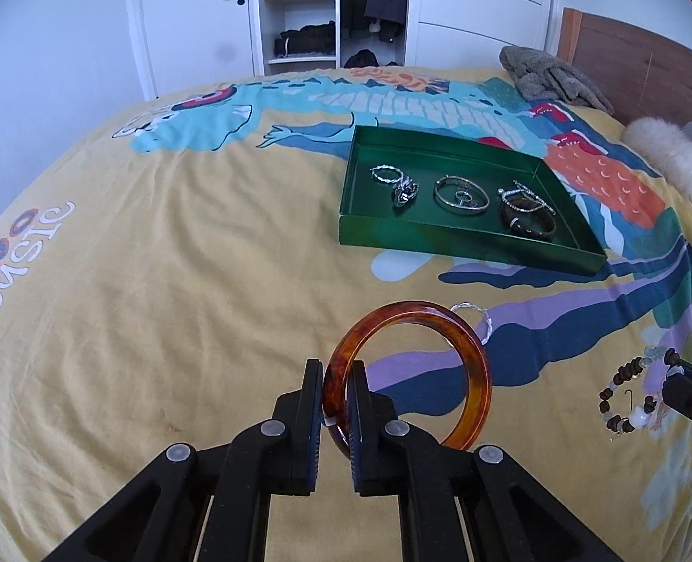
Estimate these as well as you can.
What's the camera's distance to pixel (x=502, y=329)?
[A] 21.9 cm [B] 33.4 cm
A
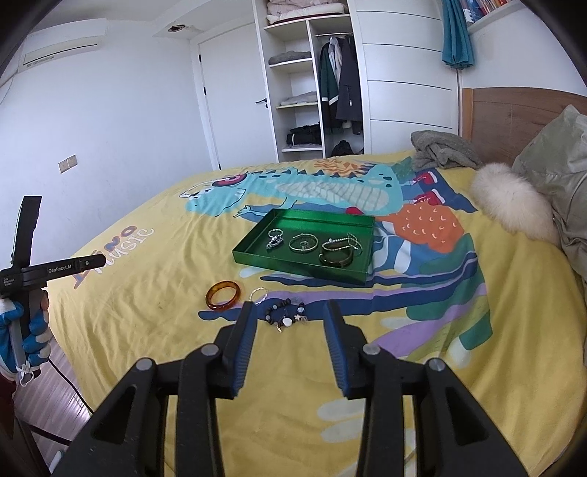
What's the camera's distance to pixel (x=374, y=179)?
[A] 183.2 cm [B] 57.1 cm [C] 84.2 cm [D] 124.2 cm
C
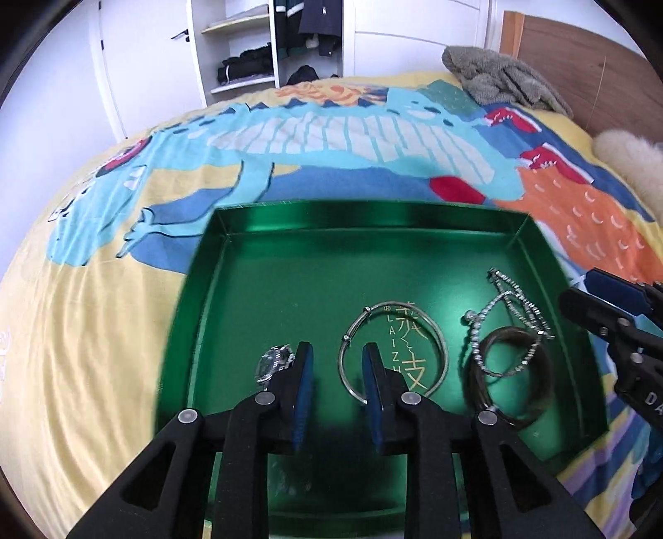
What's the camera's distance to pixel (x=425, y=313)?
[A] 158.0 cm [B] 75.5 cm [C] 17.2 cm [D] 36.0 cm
C
